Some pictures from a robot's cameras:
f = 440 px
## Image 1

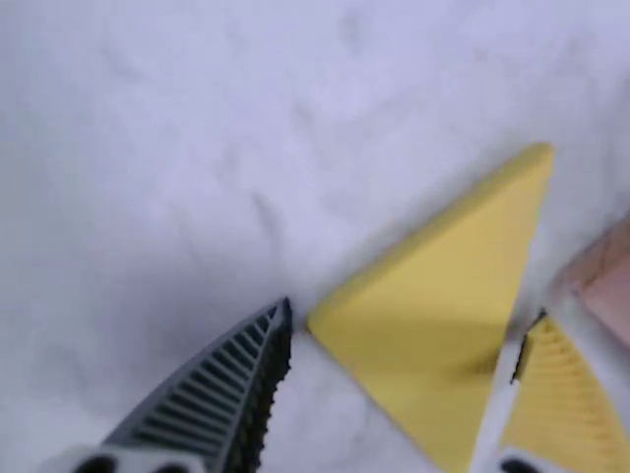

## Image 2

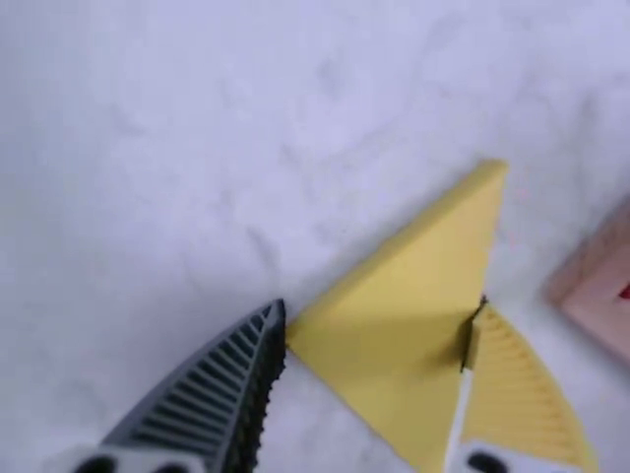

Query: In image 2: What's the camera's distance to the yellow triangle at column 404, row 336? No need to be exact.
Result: 11 centimetres
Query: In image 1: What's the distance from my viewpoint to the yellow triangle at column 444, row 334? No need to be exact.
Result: 11 centimetres
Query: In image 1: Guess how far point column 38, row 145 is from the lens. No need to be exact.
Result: 10 centimetres
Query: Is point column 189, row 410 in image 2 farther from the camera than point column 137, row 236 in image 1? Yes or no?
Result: No
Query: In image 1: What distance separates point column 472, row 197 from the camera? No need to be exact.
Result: 10 centimetres
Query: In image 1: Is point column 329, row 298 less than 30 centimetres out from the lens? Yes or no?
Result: Yes
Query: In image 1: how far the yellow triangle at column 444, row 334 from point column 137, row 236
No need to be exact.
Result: 8 centimetres
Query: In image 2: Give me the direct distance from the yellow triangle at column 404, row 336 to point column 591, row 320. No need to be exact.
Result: 5 centimetres
